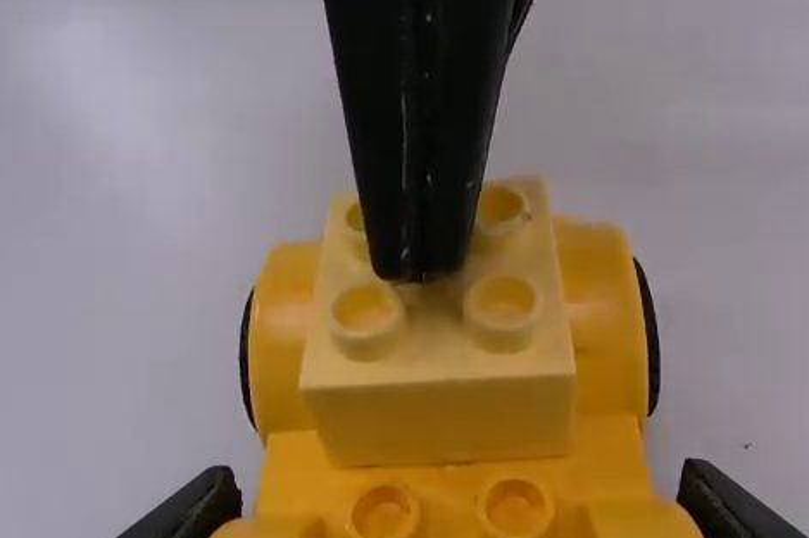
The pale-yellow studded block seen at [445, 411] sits 0.7 inches from the gripper's fingertips.
